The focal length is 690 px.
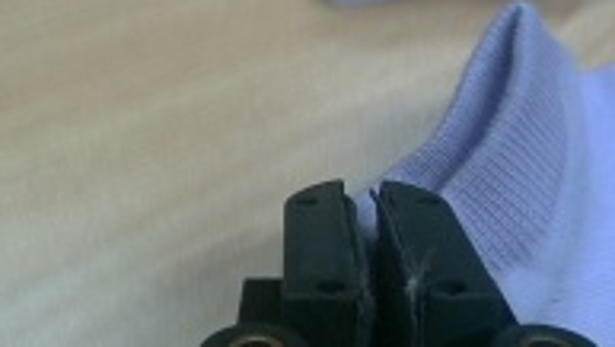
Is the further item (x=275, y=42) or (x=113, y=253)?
(x=275, y=42)

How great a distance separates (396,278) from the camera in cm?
8.3

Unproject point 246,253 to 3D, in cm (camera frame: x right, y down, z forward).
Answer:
(-1.1, 1.5, 13.0)

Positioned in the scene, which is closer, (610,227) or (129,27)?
(610,227)

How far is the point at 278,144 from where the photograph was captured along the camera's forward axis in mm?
143

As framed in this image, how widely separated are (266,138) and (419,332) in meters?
0.07

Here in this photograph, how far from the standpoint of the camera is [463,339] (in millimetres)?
75

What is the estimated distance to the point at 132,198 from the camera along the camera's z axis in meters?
0.13

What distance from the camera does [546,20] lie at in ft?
0.55

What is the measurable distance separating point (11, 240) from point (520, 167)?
0.09m

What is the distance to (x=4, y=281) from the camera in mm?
123

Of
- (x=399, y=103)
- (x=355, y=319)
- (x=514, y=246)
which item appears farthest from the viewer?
(x=399, y=103)

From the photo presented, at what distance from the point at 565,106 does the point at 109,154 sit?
89 mm

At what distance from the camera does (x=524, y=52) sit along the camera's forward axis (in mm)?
127

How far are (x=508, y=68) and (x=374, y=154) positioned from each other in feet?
0.10

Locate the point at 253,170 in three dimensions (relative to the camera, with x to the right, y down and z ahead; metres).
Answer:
(-0.011, 0.000, 0.139)

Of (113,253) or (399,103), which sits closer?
(113,253)

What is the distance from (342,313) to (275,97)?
81mm

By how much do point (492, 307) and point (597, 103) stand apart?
0.289ft

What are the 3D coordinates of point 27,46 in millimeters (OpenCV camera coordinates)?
(-61, -28, 151)

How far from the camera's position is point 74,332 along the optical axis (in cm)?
12.0

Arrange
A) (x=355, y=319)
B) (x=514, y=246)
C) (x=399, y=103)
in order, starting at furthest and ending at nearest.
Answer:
(x=399, y=103) → (x=514, y=246) → (x=355, y=319)

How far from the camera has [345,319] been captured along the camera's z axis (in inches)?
2.94
